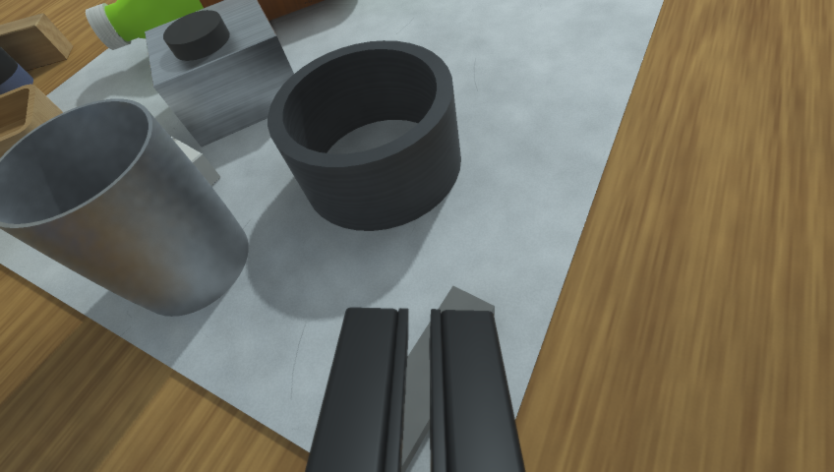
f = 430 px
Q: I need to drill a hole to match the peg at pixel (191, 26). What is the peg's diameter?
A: 3.5cm
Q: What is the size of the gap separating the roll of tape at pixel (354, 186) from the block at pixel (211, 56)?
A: 4.2cm
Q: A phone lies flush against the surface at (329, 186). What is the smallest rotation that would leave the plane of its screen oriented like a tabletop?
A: 90 deg
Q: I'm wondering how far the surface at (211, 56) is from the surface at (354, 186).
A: 13.7cm
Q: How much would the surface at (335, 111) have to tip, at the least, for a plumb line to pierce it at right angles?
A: 90 deg
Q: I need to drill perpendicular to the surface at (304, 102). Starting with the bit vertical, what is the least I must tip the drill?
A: 90 deg
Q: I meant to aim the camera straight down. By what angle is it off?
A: 35 deg
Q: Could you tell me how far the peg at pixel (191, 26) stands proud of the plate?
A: 1.0cm
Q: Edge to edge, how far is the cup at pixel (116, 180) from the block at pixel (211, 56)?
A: 6.1cm
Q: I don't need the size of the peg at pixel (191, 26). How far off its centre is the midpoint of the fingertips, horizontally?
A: 25.0cm
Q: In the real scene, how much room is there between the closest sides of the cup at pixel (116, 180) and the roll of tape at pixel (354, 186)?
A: 3.6cm
